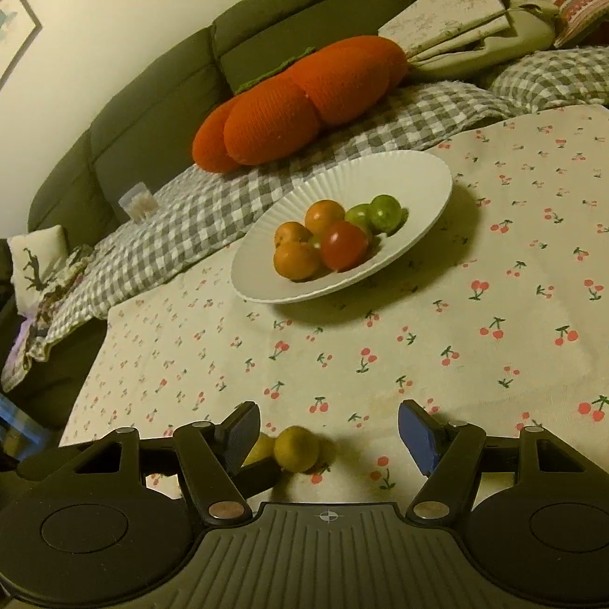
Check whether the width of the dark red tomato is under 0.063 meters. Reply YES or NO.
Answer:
YES
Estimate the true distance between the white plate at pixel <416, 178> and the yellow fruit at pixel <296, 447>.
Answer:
That's roughly 0.241 meters.
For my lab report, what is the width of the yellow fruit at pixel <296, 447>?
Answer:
0.025 meters, roughly.
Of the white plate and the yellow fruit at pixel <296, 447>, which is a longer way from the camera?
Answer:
The farther one is the white plate.
